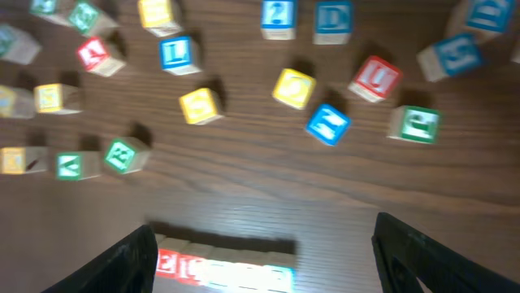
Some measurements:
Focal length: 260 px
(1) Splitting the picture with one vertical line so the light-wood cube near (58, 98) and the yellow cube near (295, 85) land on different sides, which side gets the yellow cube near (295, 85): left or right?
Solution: right
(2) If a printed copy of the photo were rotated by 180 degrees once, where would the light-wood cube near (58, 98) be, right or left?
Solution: right
